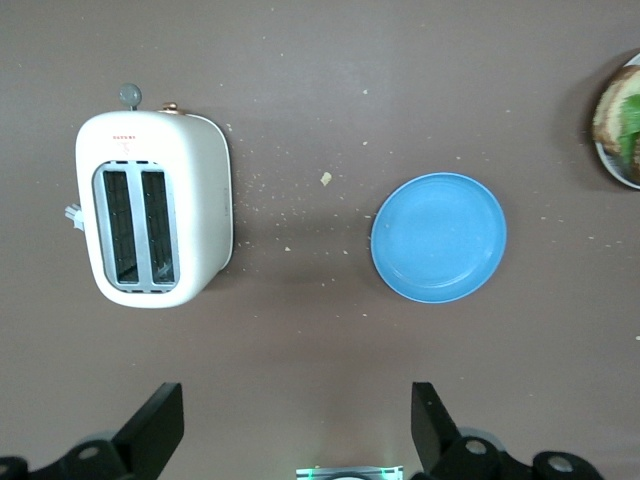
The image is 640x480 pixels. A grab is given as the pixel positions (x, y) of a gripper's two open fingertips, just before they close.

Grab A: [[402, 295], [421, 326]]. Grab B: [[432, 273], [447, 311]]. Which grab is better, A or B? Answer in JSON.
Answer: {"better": "B", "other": "finger_hits_object"}

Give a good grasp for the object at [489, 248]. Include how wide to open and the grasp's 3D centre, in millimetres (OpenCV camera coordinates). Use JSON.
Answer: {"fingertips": [[390, 180], [407, 203]], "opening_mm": 43, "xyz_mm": [110, -76, 567]}

